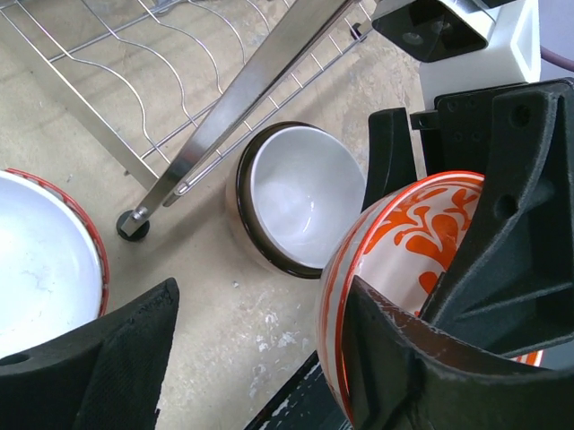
Given the spot at pixel x=111, y=75 and the spot at pixel x=104, y=392, the farther one from the lens is the spot at pixel x=111, y=75.
The camera sees the spot at pixel x=434, y=54 at a depth of 18 cm.
The vector from the spot at pixel x=434, y=54 to the spot at pixel x=104, y=392 has a length of 19 cm.
The distance between the lens and the spot at pixel x=290, y=52 is 10 cm.
